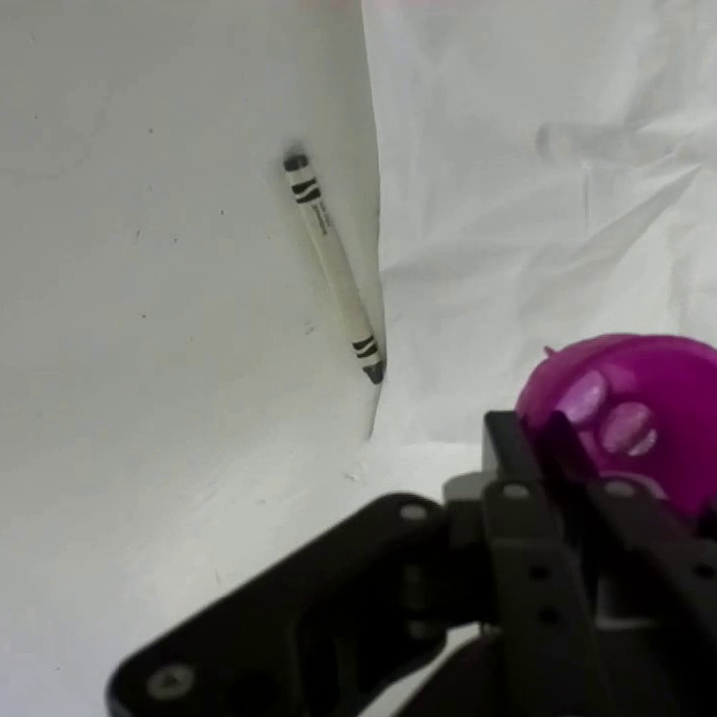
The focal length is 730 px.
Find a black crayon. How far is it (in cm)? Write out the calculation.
Position in the image: (333, 270)
Edges: (291, 147), (377, 385)
Apparent size = √((377 − 291)² + (385 − 147)²) = 253 px
True size ≈ 9.2 cm
Depth = focal length × true size / apparent size = 730 × 9.2 / 253 = 26.5 cm
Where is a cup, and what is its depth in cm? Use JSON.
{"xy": [697, 409], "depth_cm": 18.5}
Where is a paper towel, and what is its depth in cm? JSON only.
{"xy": [653, 200], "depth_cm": 25.4}
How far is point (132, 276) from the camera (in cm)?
26.9
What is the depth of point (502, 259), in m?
0.262
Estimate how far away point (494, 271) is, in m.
0.264
